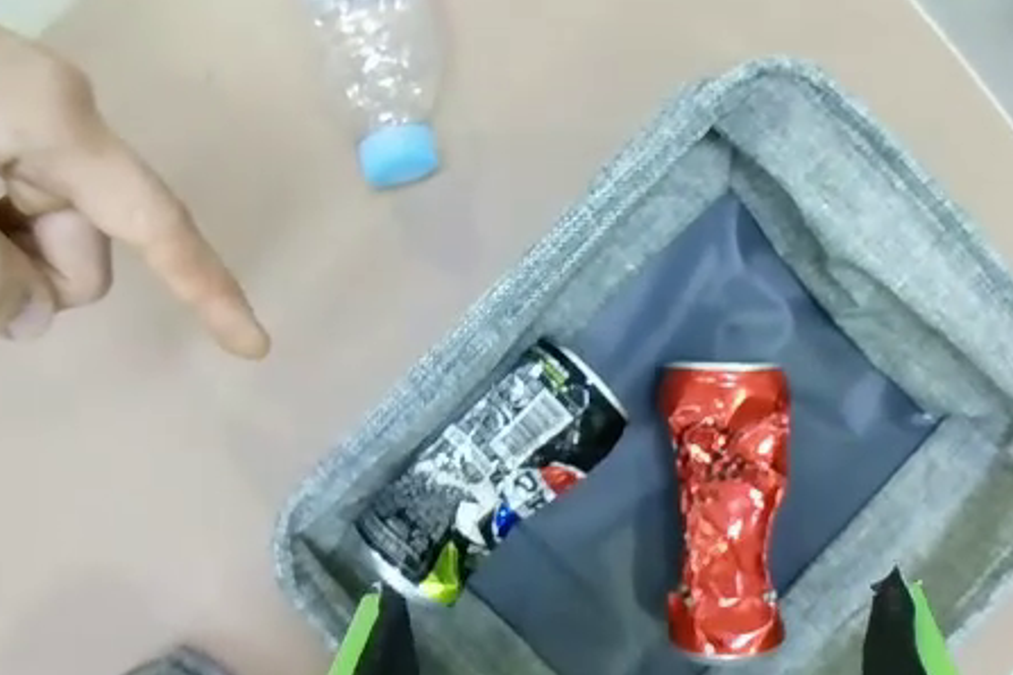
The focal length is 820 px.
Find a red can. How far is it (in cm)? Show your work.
Position in the image: (726, 408)
Edge pixels: (724, 363), (724, 660)
Span in pixels = 660 - 363 = 297 px
Actual span ≈ 12.1 cm
Depth = focal length * actual span / span in pixels = 820 * 12.1 / 297 = 33.4 cm
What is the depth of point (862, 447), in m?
0.373
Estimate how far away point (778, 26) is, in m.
0.376
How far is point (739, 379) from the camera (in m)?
0.319
